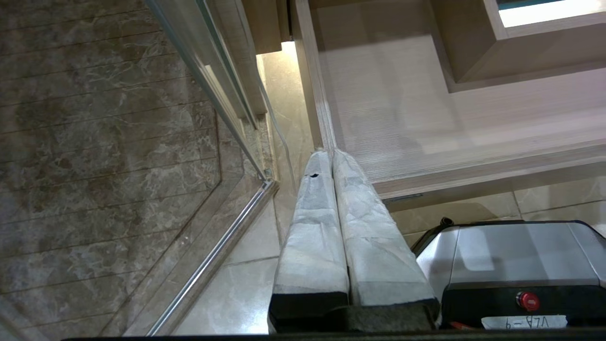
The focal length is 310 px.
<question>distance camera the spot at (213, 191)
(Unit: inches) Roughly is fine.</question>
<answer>Maybe 28 in.</answer>
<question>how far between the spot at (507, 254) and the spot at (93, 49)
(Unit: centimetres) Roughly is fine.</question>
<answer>They're about 104 cm apart.</answer>
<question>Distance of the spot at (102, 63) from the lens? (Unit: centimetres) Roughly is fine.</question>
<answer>It's about 81 cm away.</answer>
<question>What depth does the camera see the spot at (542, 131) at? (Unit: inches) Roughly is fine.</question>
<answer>The depth is 20 in.</answer>
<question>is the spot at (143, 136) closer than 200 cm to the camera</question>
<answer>yes</answer>
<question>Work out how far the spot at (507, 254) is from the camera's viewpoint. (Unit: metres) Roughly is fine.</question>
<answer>About 0.48 m from the camera.</answer>
